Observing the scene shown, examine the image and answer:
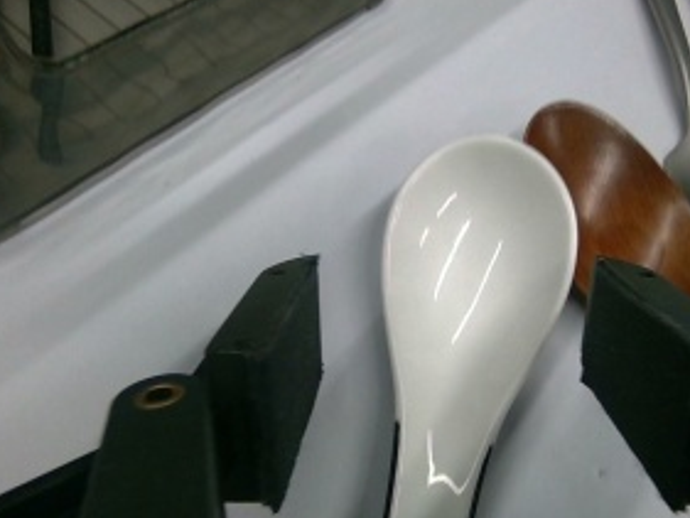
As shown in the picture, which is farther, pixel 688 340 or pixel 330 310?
pixel 330 310

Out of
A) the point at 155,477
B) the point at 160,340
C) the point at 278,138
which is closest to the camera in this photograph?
the point at 155,477

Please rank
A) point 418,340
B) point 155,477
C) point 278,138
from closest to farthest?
point 155,477, point 418,340, point 278,138

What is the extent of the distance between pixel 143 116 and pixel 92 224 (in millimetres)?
31

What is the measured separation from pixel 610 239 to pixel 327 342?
0.222 ft

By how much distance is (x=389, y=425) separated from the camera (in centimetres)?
11.6

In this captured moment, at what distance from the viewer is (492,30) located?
0.180 metres

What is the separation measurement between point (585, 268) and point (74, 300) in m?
0.116

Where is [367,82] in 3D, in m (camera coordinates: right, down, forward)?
(0.007, -0.055, 0.167)

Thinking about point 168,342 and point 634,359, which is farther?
point 168,342

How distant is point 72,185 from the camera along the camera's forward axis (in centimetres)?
14.3

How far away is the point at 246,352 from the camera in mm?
71

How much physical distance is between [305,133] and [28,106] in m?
0.067

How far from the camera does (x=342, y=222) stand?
143 millimetres

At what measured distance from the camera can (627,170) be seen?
0.116 m

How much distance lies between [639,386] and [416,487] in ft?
0.177

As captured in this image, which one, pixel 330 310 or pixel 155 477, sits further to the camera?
pixel 330 310

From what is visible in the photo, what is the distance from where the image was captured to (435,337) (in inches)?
4.19

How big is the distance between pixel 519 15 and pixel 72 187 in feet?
0.501

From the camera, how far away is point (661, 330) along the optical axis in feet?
0.225

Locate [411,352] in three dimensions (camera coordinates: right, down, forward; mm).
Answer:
(14, 20, 111)

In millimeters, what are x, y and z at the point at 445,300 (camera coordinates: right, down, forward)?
(21, 9, 110)

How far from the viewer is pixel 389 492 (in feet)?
0.359
